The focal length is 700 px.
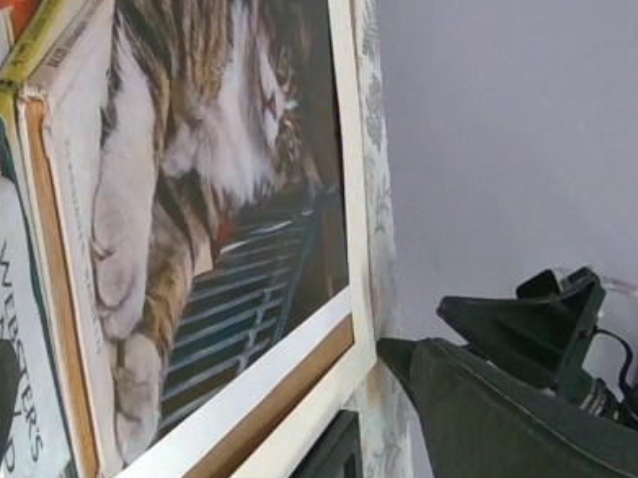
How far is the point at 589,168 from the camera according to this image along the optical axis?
60.9cm

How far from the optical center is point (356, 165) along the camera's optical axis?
0.46 m

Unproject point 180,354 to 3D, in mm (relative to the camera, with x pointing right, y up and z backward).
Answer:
(-45, -38, -224)

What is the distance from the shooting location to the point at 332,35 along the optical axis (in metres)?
0.42

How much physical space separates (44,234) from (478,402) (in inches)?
4.16

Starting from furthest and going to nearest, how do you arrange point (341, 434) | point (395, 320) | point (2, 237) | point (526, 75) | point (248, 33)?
point (526, 75) > point (395, 320) > point (341, 434) > point (248, 33) > point (2, 237)

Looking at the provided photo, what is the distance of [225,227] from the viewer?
263mm

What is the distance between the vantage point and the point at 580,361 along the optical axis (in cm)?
47.4

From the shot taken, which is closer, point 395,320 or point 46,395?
point 46,395

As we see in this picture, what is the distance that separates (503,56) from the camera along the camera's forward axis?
0.61 meters

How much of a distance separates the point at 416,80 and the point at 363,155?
0.17m

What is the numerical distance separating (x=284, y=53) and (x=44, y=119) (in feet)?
0.63

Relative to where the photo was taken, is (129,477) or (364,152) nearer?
(129,477)

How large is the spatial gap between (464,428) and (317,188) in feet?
0.85

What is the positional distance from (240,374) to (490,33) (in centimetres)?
44.2

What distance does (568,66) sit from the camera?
0.60 metres

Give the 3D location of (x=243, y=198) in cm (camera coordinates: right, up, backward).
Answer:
(-3.1, 1.6, -28.0)

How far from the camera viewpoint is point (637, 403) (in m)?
0.50

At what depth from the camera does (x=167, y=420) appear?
213mm

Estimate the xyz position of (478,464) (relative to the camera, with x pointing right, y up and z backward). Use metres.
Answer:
(0.025, -0.036, -0.115)

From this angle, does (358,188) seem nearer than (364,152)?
Yes

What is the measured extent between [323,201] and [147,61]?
185 millimetres

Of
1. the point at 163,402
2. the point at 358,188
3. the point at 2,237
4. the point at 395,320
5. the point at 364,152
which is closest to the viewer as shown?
the point at 2,237
